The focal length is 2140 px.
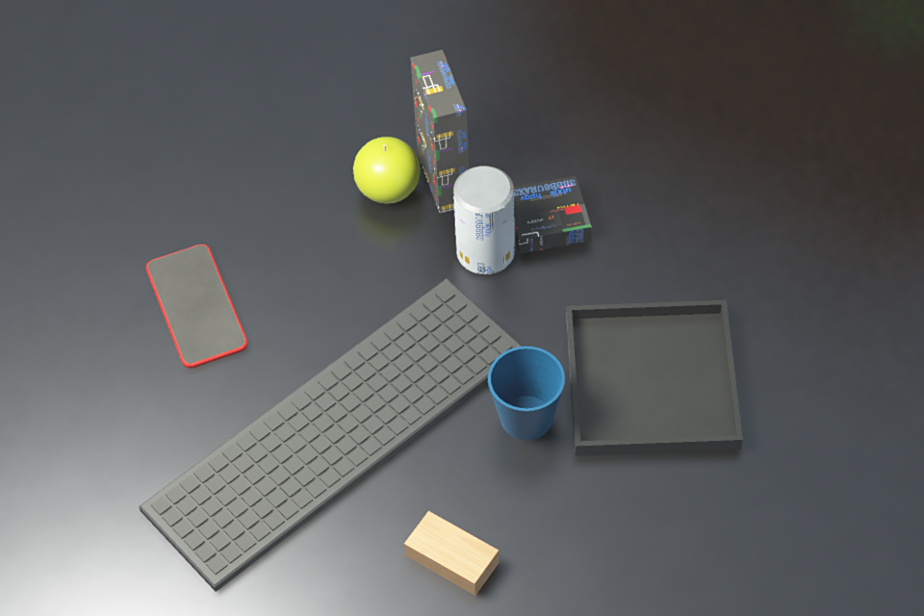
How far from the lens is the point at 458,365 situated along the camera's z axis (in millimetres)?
2343

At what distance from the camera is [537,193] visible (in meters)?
2.46

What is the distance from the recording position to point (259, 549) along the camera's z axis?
7.296 ft

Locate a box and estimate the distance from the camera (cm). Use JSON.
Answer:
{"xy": [550, 215], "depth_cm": 244.3}

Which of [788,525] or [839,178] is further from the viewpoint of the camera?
[839,178]

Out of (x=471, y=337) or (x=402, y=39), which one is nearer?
(x=471, y=337)

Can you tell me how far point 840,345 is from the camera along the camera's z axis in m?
2.36

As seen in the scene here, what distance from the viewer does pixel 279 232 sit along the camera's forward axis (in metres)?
2.48

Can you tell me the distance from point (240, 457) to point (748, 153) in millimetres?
708

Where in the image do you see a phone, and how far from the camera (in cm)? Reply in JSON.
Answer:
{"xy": [196, 306], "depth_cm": 240.9}

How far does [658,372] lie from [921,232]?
36.2 cm

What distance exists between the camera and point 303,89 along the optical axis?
102.29 inches

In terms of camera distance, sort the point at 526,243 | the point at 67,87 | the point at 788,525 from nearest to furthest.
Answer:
the point at 788,525 → the point at 526,243 → the point at 67,87

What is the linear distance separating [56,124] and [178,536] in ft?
1.98

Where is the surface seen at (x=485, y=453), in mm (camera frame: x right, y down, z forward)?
(25, 156, 2298)

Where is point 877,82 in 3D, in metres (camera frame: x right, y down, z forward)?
(0.500, -0.272, 2.578)

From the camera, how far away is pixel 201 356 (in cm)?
237.0

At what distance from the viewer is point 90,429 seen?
2.33 meters

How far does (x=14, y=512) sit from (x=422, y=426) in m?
0.44
